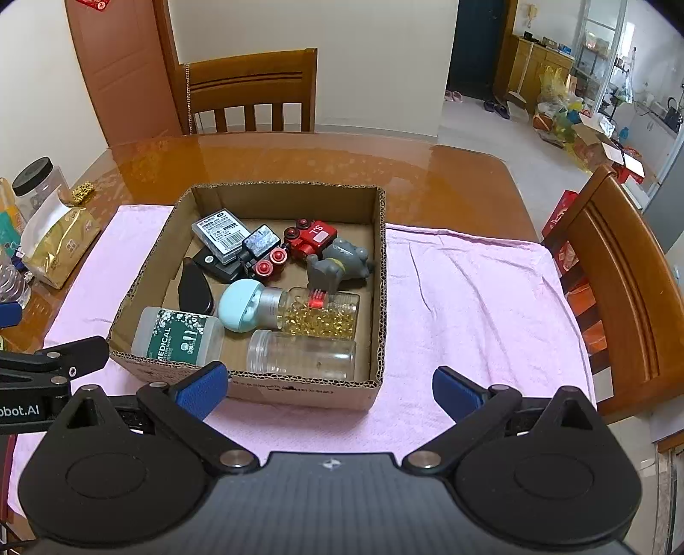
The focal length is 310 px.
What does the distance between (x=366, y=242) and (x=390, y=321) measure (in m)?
0.110

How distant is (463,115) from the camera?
2.352 m

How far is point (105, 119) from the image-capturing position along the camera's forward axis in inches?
44.96

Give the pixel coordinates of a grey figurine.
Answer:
(342, 262)

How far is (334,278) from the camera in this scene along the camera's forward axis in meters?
0.305

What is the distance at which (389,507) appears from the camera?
0.142ft

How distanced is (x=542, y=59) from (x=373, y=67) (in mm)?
2317

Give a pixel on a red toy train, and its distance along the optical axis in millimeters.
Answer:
(310,237), 355 millimeters

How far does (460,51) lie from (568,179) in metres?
1.988

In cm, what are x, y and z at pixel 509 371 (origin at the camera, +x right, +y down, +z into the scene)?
(19.3, 8.4, 29.7)

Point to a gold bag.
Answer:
(57, 245)

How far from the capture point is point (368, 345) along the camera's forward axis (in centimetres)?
30.8

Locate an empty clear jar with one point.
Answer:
(301,354)

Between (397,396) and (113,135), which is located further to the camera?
(113,135)

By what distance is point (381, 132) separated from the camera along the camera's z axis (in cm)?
196.4

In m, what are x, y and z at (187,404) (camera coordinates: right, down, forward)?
(-0.048, 0.037, 0.094)

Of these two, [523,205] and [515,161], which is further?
[515,161]

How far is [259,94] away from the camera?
2.318ft

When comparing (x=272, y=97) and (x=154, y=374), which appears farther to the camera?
(x=272, y=97)

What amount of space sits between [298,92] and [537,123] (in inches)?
119.24

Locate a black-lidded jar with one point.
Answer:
(36,179)

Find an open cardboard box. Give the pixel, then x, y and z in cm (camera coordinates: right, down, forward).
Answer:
(380,261), at (4.7, -3.0, 30.0)

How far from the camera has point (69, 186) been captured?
3.300 feet
